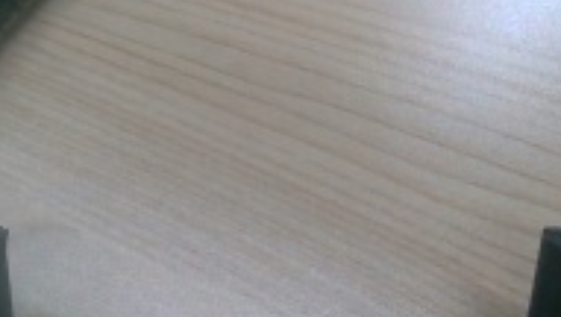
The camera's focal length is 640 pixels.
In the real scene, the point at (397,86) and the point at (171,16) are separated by 5 cm, point to point.
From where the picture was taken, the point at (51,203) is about 11 cm away.
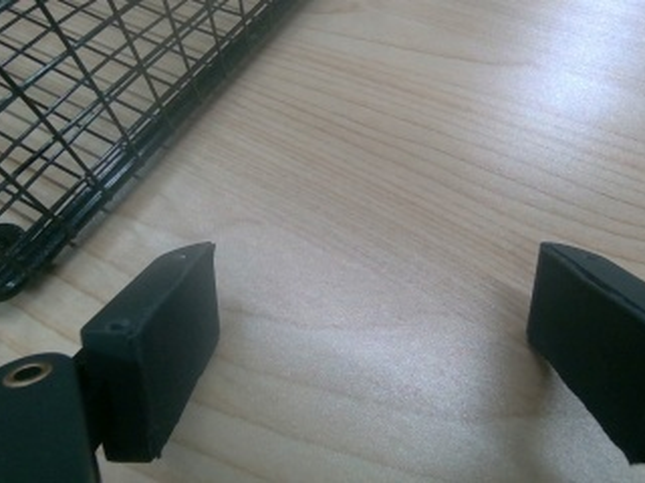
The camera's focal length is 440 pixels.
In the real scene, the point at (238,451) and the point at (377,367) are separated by 3 cm, point to point.
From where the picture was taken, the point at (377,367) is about 10 cm away.
